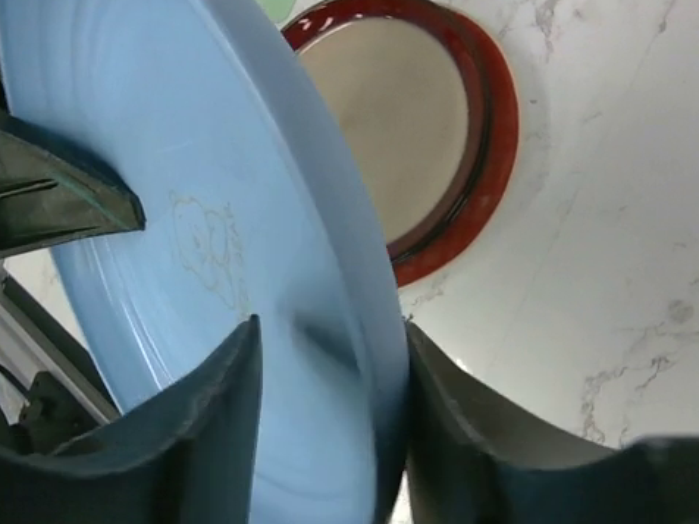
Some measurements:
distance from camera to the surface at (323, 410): 0.164 m
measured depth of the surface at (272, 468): 0.191 m
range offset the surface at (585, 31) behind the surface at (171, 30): 0.225 m
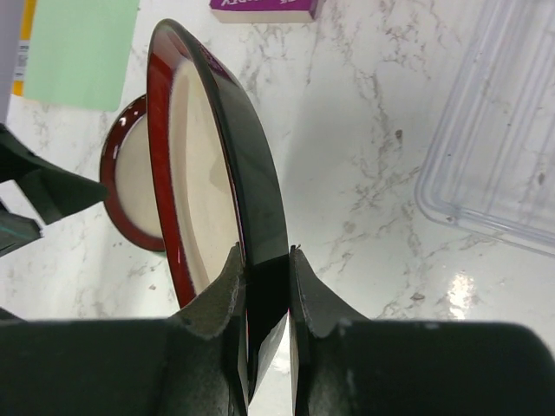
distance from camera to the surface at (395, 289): 0.340 m
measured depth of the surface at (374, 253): 0.349 m
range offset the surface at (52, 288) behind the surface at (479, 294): 0.244 m
